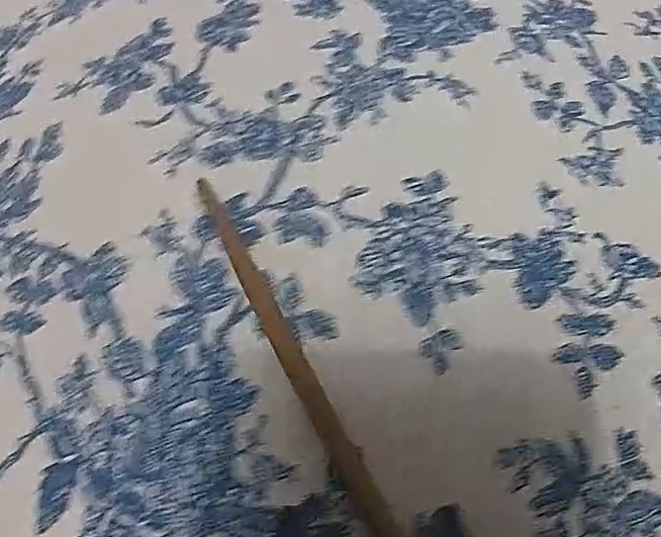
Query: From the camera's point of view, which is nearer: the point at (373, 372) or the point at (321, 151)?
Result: Looking at the point at (373, 372) and the point at (321, 151), the camera sits closer to the point at (373, 372).
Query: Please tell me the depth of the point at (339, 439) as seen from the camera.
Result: From the viewpoint of this photo, the point at (339, 439) is 5.3 inches away.
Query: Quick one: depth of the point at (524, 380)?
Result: The point at (524, 380) appears at a camera distance of 5.5 inches.
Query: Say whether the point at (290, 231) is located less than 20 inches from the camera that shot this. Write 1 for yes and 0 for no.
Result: 1
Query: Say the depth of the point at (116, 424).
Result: From where the picture was taken, the point at (116, 424) is about 5.5 inches away.
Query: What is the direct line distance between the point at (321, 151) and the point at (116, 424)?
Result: The distance separating the point at (321, 151) and the point at (116, 424) is roughly 3.9 inches.
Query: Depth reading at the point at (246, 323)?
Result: The distance between the camera and the point at (246, 323) comes out to 6.0 inches.
